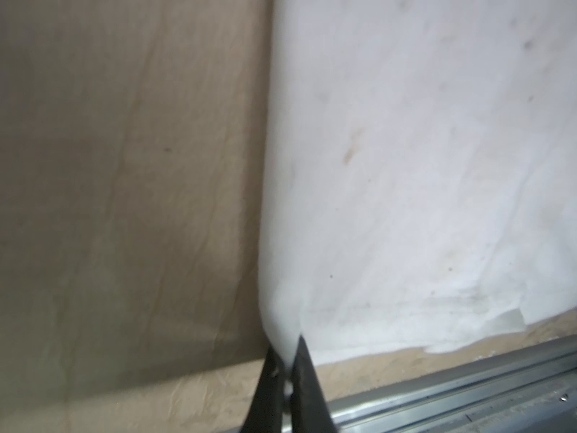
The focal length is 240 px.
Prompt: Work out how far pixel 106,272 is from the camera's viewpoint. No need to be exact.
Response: around 0.07 m

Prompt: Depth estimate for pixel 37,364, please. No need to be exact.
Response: around 0.07 m

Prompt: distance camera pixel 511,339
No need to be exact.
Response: around 0.16 m

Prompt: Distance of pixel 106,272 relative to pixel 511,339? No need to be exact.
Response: around 0.23 m

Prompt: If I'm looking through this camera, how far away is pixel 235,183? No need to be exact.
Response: around 0.06 m

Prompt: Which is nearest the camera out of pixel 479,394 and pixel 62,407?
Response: pixel 62,407

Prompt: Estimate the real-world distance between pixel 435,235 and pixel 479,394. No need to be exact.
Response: around 0.19 m

